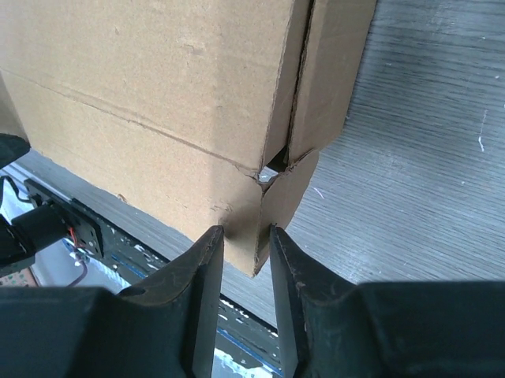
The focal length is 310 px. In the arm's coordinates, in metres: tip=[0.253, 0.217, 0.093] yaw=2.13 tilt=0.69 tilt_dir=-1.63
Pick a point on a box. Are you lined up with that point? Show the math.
Box: at (163, 100)
Spot straight below the gripper: (243, 229)
Gap right in the image ≈ -0.037 m
Gap up in the image ≈ 0.058 m
Image right, in the arm's axes = (cos(yaw), sin(yaw)) = (cos(2.13), sin(2.13)) = (-0.531, 0.848)
Image up, in the arm's axes = (-sin(yaw), cos(yaw)) = (-0.848, -0.531)
Move = gap right × image right + gap up × image up = -0.037 × (-0.531, 0.848) + 0.058 × (-0.848, -0.531) = (-0.030, -0.062) m
Target = tip + move = (0.253, 0.217) + (-0.030, -0.062) = (0.223, 0.155) m
Length of the move = √((-0.030)² + (-0.062)²) = 0.069 m
Lined up (within 0.02 m)? 0.069 ≥ 0.02, so no
